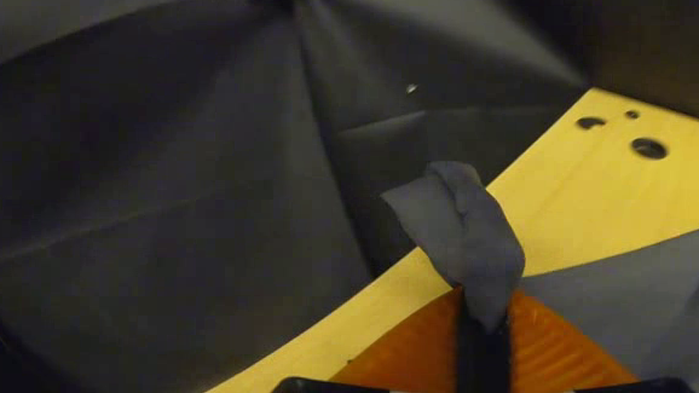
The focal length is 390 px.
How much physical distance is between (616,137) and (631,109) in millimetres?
99

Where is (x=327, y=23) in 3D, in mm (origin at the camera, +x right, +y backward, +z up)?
(-51, -555, 298)

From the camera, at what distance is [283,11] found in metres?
0.534

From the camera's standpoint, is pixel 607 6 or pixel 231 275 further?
pixel 231 275

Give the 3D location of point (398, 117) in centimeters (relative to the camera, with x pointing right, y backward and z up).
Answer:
(8.0, -63.3, 14.8)

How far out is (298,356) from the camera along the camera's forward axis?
28.1 cm

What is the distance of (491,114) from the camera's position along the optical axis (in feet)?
1.970

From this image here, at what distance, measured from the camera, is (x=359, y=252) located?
780 mm

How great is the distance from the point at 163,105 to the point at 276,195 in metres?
0.249

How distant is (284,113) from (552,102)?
0.440 metres

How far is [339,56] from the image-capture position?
0.582 m

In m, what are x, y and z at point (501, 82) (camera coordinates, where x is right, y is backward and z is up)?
(0.239, -0.559, 0.206)

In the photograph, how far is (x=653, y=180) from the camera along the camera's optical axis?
33.7 centimetres

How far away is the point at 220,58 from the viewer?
52.8 cm

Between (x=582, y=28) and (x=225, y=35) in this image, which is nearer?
(x=582, y=28)

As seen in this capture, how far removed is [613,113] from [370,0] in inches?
16.66

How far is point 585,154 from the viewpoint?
40.1cm

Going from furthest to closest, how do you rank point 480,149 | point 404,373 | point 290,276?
1. point 290,276
2. point 480,149
3. point 404,373

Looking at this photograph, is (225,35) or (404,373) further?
(225,35)

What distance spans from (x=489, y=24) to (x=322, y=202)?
0.445 metres

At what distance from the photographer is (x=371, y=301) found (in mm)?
309

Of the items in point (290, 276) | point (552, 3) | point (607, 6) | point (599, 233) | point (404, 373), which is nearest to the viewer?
point (404, 373)

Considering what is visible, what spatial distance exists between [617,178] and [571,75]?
0.255 m
